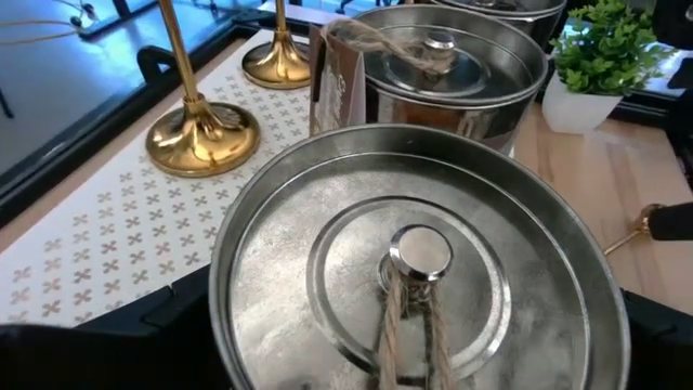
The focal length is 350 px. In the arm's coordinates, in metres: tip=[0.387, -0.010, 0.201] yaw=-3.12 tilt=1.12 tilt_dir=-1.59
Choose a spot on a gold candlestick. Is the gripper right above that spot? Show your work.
Gold candlestick: pixel (203, 139)
Spot straight below the gripper: (382, 259)
Offset right in the picture ≈ -0.093 m
Offset up in the picture ≈ 0.102 m
Picture right, in the arm's axes = (cos(yaw), sin(yaw)) = (cos(-3.12), sin(-3.12)) = (-1.000, -0.022)
Picture up, in the arm's axes = (-sin(yaw), cos(yaw)) = (0.022, -1.000)
Move = offset right · picture right + offset up · picture up = -0.093 · (-1.000, -0.022) + 0.102 · (0.022, -1.000) = (0.095, -0.100) m
Goal = tip + move = (0.387, -0.010) + (0.095, -0.100) = (0.482, -0.110) m
Distance to move = √(0.095² + (-0.100)²) = 0.138 m
Lined up (within 0.02 m)? 0.138 ≥ 0.02, so no
